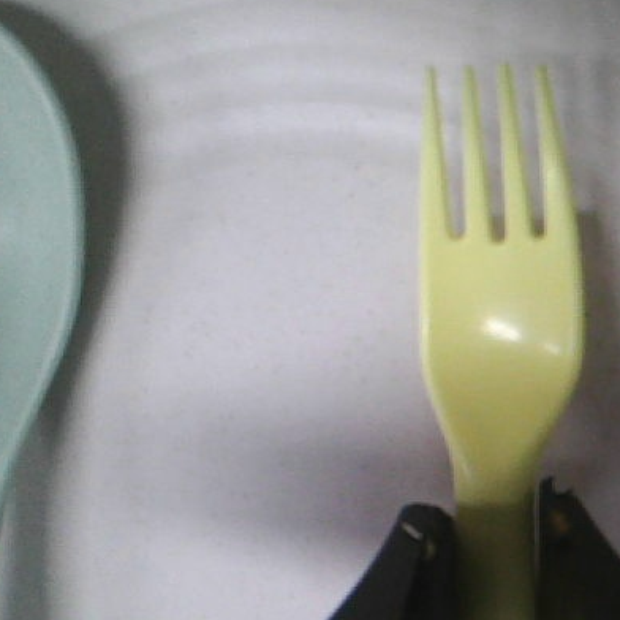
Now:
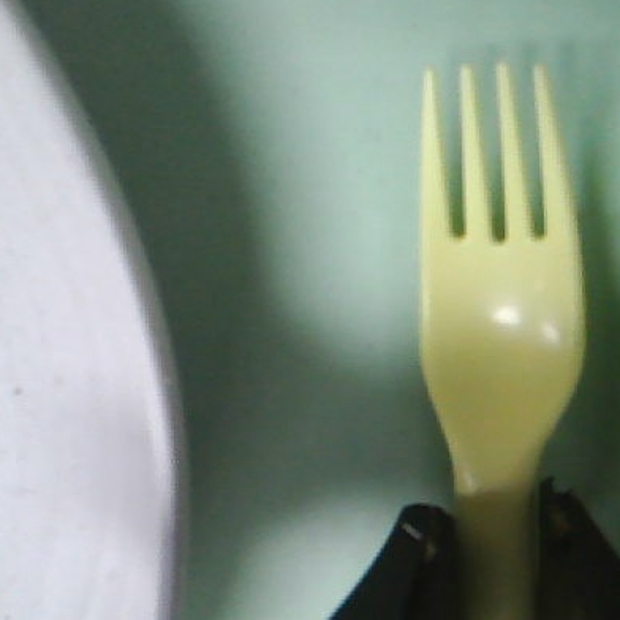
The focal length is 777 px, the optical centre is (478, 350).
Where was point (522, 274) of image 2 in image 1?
moved
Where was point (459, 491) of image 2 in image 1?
moved
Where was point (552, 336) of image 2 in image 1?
moved
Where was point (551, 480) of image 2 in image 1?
moved
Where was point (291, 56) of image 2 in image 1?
out of view
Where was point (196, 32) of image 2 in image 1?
out of view
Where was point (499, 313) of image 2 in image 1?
moved
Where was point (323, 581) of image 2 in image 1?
out of view
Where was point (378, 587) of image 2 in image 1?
on the gripper
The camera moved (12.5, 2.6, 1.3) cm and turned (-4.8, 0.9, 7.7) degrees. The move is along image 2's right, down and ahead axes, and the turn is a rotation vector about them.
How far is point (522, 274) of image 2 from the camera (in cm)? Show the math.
Same point in image 1: it moved, so can't triangulate
Depth ≈ 10.9 cm
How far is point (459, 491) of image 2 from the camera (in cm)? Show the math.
Same point in image 1: it moved, so can't triangulate
Depth ≈ 11.0 cm
